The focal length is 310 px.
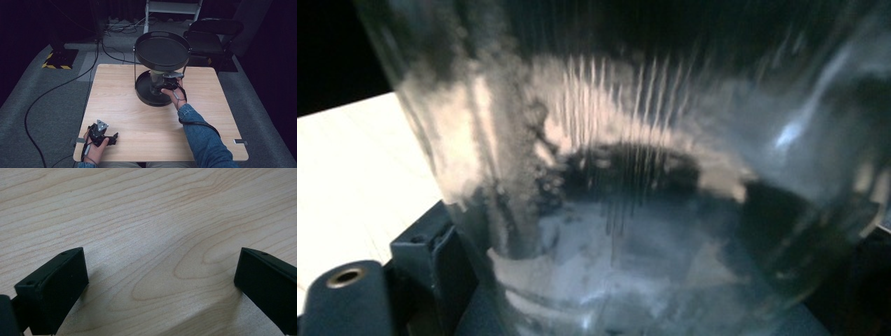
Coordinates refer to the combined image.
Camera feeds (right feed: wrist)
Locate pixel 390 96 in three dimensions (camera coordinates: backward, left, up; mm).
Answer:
(-357, 240, 85)

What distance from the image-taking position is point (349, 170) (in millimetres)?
266

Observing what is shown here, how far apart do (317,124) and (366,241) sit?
0.600ft

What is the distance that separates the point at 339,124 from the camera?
1.028 feet

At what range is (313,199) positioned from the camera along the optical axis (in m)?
0.24

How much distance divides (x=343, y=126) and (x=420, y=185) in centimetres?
13.2

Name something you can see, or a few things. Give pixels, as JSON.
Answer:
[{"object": "clear ribbed glass", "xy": [633, 182]}]

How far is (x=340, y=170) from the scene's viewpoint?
0.27m

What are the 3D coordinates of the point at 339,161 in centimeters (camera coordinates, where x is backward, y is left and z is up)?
(-27.3, 22.9, 0.5)

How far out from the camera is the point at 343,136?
0.981ft

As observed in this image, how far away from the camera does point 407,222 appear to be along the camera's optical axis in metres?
0.23

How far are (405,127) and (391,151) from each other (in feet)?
0.13

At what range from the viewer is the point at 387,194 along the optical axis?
9.83 inches

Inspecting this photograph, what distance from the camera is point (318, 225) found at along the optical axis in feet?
0.73
